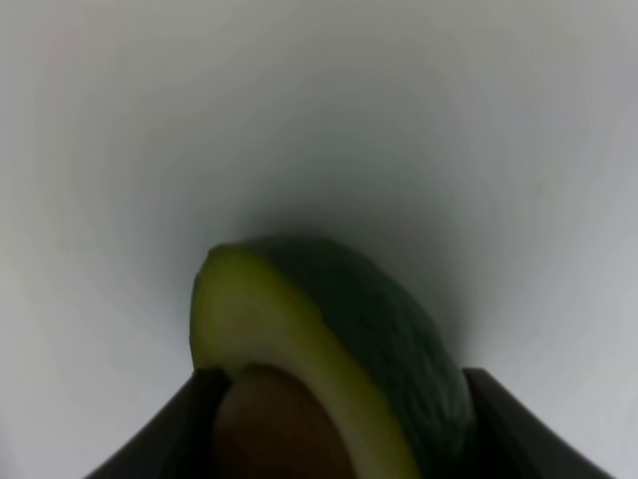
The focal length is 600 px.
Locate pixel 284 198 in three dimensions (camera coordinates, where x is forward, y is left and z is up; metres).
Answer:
(0.109, 0.006, 0.007)

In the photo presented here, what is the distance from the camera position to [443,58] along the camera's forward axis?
0.090 meters

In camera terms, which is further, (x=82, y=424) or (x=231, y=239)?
(x=82, y=424)

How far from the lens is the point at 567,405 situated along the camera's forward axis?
0.118 m

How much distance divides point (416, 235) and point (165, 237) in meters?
0.048

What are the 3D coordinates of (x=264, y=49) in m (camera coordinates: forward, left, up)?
(0.095, 0.009, 0.029)

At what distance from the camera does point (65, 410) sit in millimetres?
151

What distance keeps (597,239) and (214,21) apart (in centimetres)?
7.1

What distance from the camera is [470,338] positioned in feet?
0.380

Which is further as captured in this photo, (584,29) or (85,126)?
(85,126)

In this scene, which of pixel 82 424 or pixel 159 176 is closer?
pixel 159 176

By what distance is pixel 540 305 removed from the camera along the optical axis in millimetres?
109

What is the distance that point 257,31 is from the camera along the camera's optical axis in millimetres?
94

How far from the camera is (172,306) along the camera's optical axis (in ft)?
0.419

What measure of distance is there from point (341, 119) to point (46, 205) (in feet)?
0.206

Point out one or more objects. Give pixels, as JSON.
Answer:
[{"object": "avocado", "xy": [339, 339]}]

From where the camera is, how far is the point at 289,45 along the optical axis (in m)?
0.094
